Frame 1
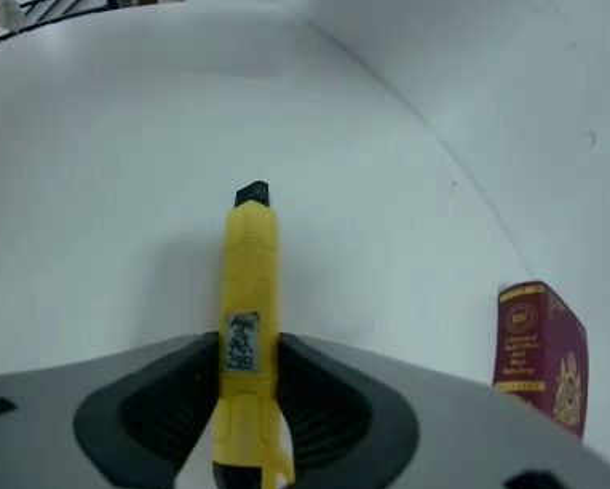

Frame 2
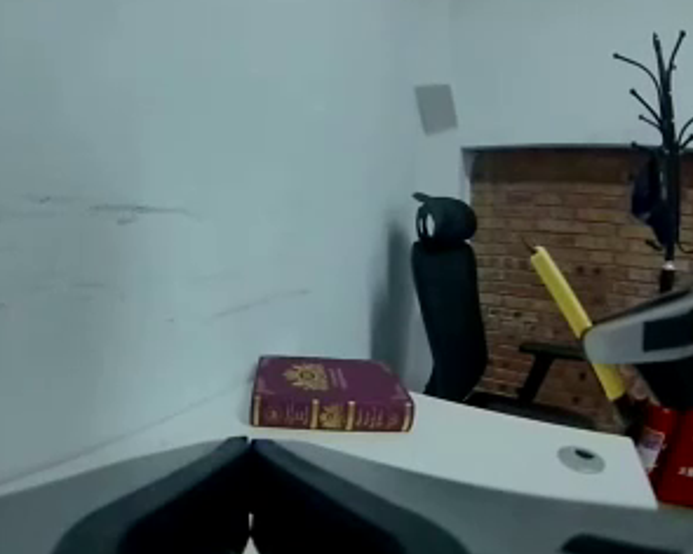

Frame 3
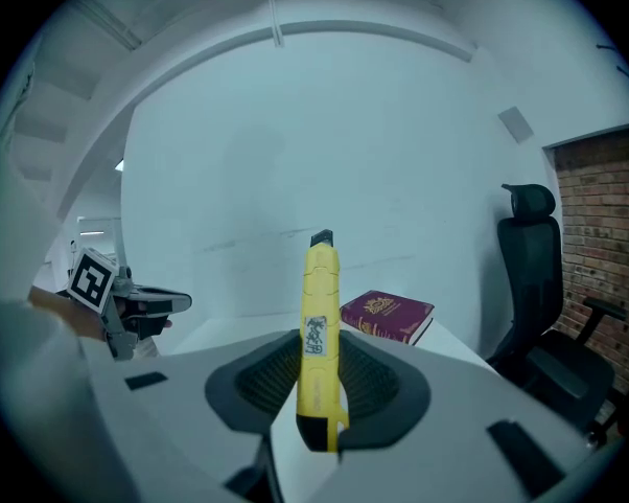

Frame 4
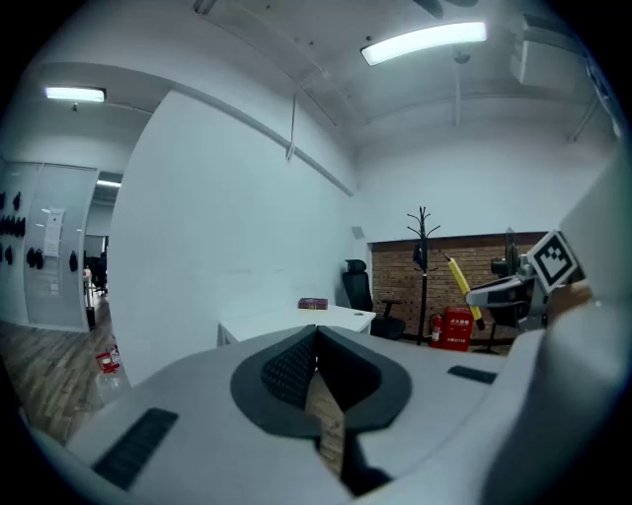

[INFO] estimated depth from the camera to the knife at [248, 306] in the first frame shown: 108 millimetres
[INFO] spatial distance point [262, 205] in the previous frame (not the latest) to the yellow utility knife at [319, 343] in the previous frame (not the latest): 521 millimetres
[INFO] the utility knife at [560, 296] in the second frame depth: 267 millimetres
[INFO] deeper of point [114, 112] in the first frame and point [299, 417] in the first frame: point [114, 112] in the first frame
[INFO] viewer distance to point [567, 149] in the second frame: 1555 millimetres
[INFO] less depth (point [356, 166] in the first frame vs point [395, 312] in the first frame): point [395, 312] in the first frame
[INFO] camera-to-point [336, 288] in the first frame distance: 155 millimetres
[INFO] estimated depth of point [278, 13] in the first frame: 313 millimetres
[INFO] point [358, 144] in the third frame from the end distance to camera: 940 millimetres
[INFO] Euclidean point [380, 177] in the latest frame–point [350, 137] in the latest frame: 908 millimetres
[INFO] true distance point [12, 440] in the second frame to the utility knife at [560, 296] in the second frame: 520 millimetres
